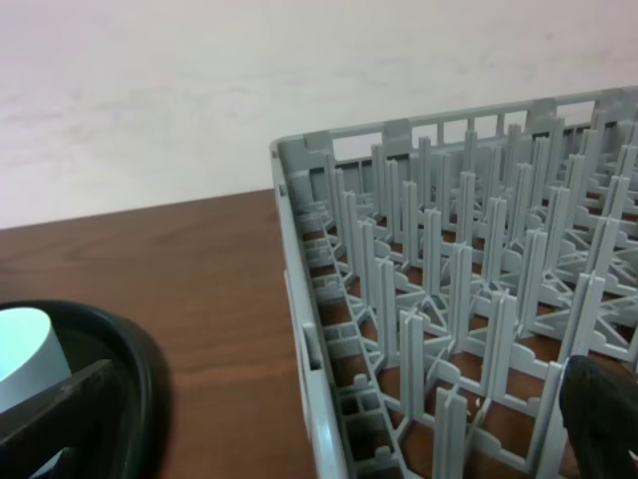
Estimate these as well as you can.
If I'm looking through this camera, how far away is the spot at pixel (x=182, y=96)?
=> Its depth is about 0.545 m.
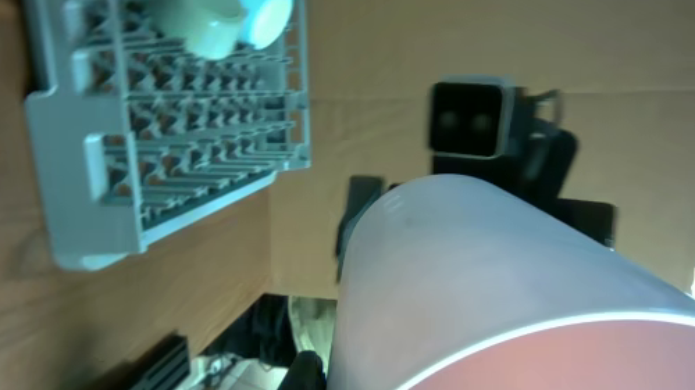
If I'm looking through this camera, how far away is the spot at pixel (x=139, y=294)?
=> Its depth is about 0.546 m.
